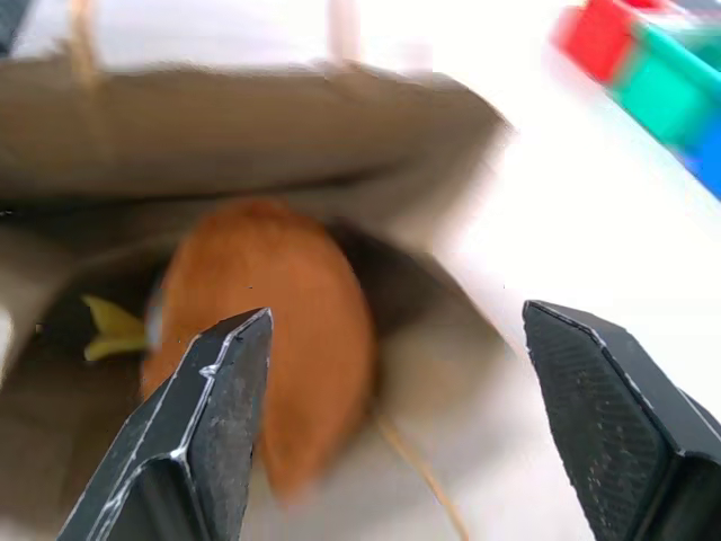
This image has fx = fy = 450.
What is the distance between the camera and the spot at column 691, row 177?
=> About 15.3 inches from the camera.
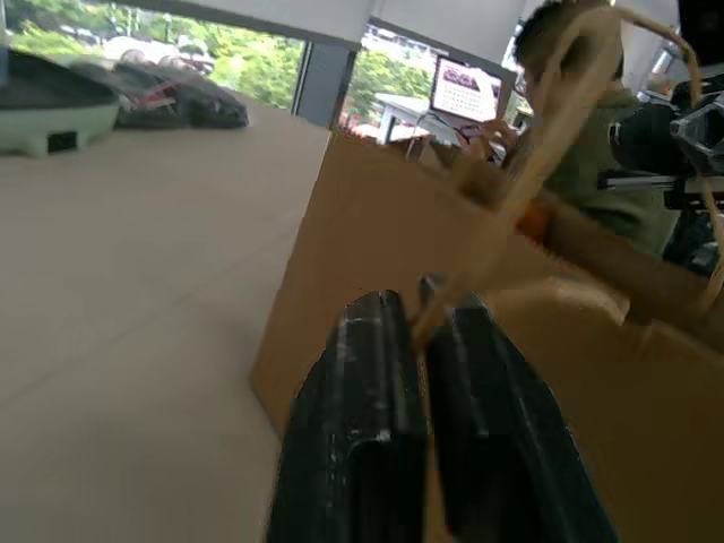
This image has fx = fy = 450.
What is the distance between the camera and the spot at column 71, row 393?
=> About 7.9 inches from the camera.
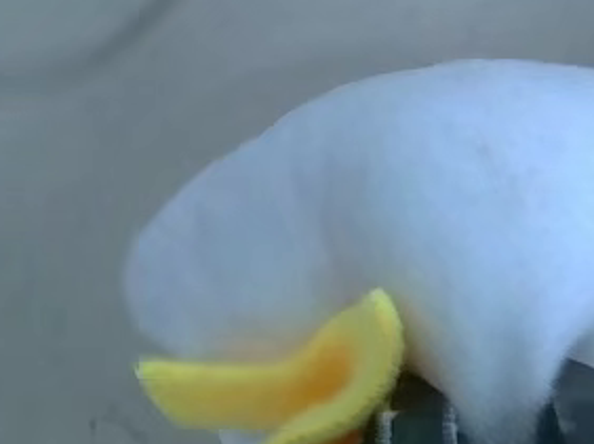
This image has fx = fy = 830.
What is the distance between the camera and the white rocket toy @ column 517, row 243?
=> About 3.2 inches from the camera.
